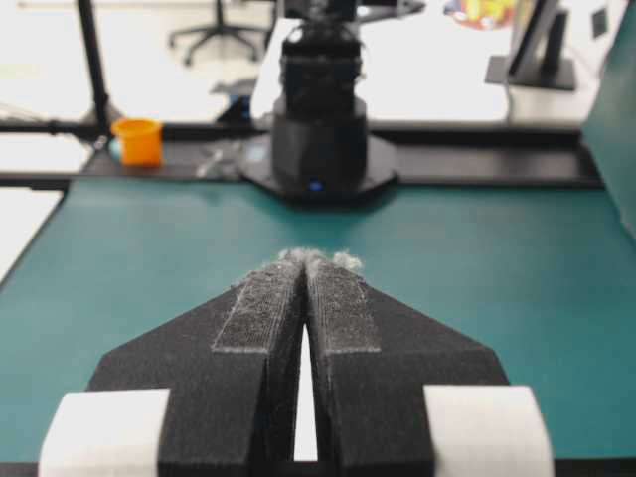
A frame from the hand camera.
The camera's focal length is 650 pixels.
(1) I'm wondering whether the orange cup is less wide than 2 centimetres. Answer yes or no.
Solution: no
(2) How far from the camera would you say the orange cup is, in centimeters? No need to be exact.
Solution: around 84 centimetres
